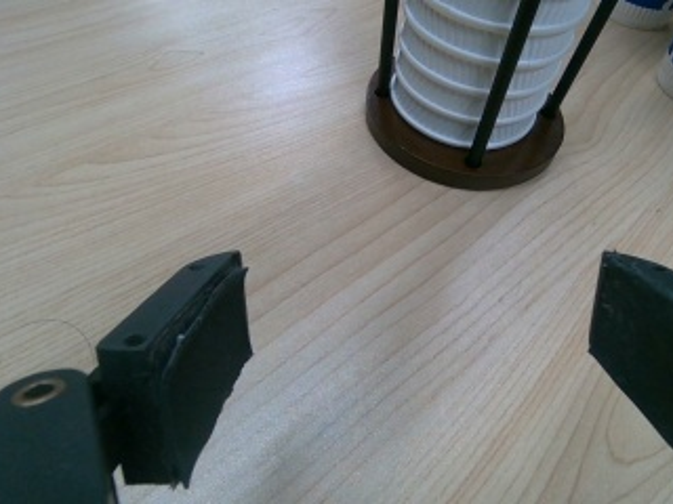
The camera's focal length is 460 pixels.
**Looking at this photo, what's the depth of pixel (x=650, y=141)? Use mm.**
249 mm.

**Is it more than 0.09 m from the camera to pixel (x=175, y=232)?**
Yes.

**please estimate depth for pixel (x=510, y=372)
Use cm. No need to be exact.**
17 cm.

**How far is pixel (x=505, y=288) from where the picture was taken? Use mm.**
187 mm.

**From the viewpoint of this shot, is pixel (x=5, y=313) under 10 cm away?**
No.

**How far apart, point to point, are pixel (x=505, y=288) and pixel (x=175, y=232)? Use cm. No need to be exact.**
14 cm.

